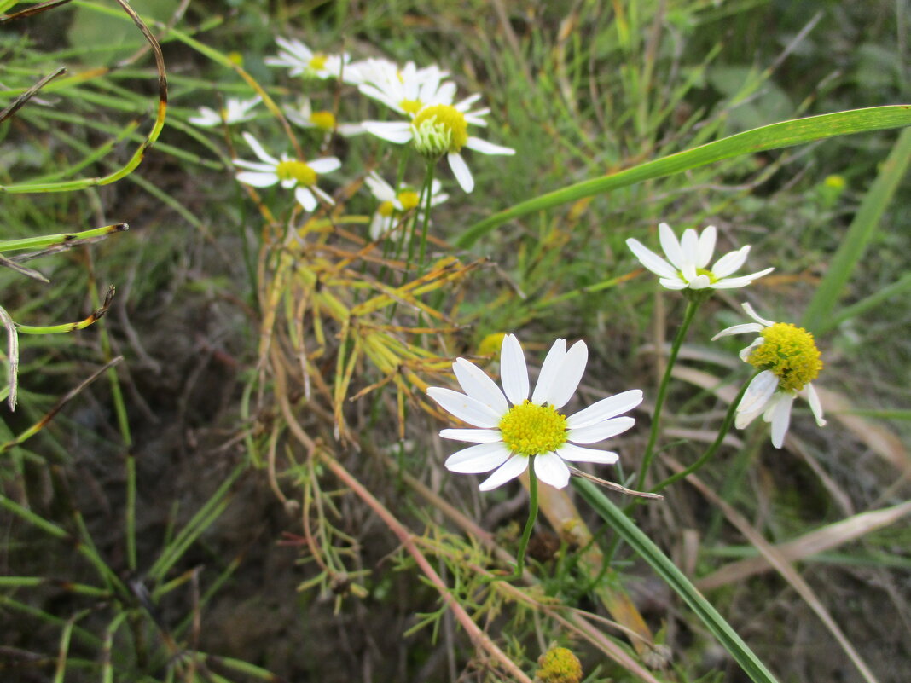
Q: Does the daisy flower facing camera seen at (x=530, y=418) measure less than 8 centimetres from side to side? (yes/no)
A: yes
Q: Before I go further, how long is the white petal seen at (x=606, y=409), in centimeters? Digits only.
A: 1.3
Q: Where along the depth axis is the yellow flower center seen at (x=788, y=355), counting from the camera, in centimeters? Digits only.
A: 13.8
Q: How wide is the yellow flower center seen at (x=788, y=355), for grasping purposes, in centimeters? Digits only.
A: 1.2
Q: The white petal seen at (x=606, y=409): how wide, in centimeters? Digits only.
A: 0.3
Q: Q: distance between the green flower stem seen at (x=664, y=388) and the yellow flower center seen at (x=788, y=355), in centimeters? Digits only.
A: 2.2
